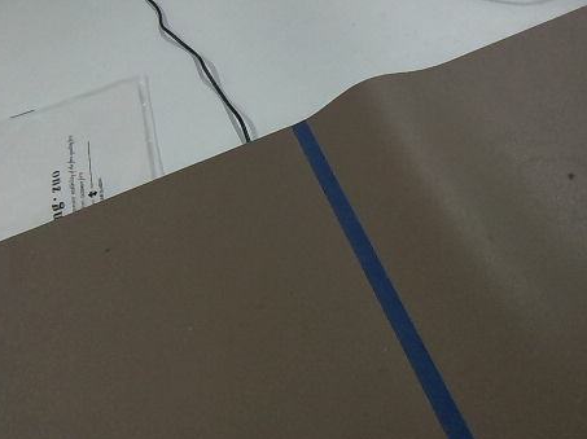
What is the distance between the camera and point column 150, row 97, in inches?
23.5
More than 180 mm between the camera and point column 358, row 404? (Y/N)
Y.
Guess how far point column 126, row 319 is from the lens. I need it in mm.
331
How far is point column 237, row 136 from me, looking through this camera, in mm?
543
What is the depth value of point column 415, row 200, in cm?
33.4
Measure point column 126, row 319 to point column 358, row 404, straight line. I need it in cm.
13.6
